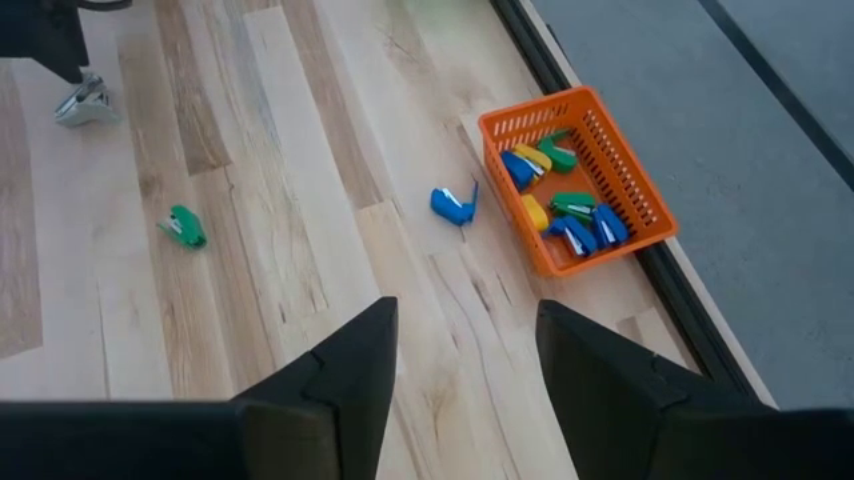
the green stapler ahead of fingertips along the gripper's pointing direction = 24.7 centimeters
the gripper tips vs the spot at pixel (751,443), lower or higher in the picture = higher
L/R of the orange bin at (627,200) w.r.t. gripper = right
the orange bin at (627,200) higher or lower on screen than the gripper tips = higher
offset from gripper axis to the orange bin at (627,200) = 16.4 centimeters to the right; 4.3 centimeters down
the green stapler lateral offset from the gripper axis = 21.4 centimeters to the left
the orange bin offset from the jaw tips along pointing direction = 27.1 centimeters
